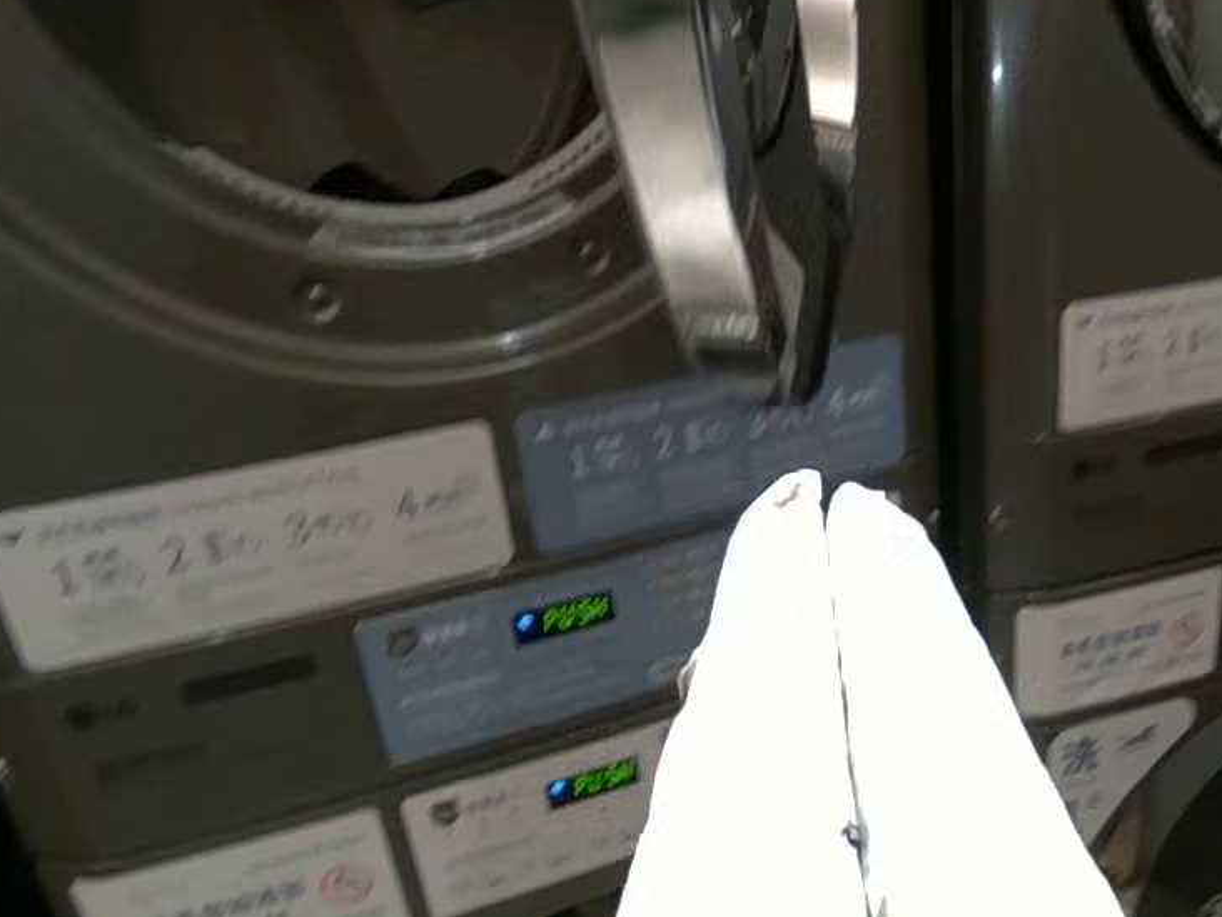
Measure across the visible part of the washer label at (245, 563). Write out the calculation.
Physical span ≈ 9.3 cm
Edge pixels: (228, 472), (257, 624)
Span in the image = sqrt((257 - 228)^2 + (624 - 472)^2) = 155 px
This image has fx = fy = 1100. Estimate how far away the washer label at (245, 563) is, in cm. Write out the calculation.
Distance = focal length * physical span / span in the image = 1100 * 9.3 / 155 = 66.0 cm
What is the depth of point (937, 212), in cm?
78.7
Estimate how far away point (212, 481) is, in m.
0.618
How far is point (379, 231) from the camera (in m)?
0.642
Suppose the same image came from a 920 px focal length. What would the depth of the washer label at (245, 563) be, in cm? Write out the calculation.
Distance = focal length * physical span / span in the image = 920 * 9.3 / 155 = 55.2 cm
